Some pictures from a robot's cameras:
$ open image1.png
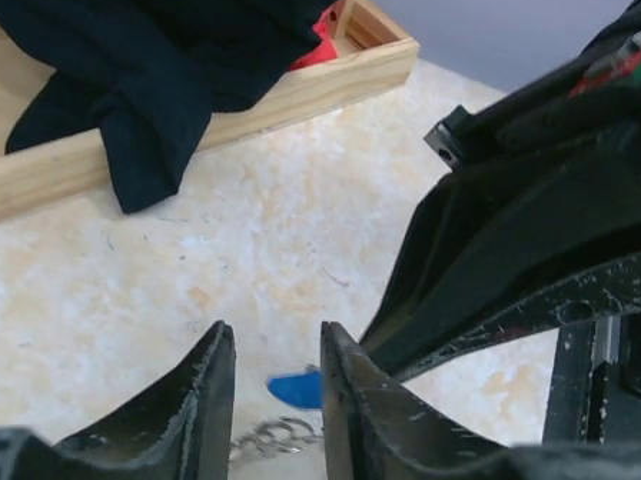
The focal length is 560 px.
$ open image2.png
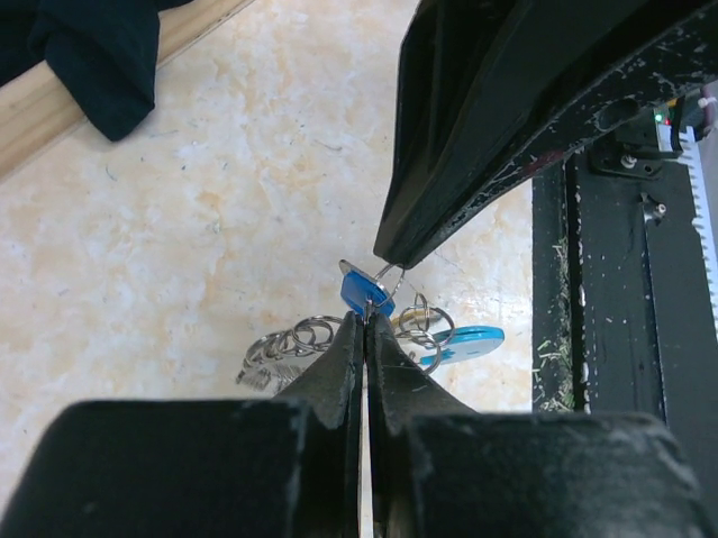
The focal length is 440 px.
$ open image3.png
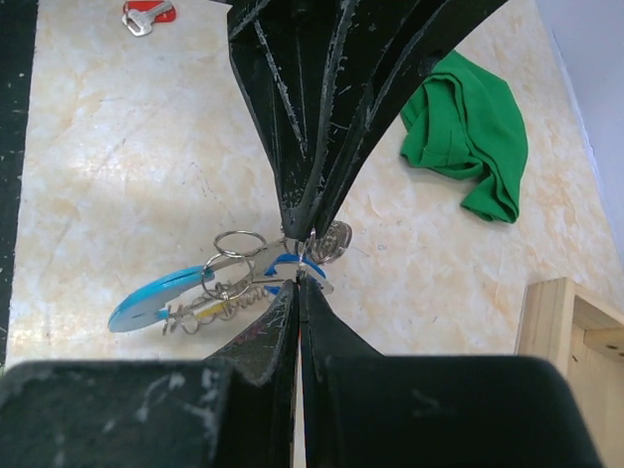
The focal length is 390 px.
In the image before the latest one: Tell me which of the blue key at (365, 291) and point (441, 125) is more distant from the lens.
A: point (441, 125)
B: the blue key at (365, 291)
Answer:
B: the blue key at (365, 291)
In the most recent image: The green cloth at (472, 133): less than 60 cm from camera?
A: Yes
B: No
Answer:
A: Yes
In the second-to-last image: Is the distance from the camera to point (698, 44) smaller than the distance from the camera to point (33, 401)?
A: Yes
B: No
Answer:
A: Yes
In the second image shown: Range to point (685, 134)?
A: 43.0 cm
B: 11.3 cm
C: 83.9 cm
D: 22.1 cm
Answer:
A: 43.0 cm
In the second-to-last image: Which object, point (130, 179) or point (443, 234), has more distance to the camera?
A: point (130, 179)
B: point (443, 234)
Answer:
A: point (130, 179)
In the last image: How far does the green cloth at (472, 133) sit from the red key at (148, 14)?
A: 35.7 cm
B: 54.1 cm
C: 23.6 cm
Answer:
A: 35.7 cm
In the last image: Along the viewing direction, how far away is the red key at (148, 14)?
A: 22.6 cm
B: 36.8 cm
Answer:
B: 36.8 cm
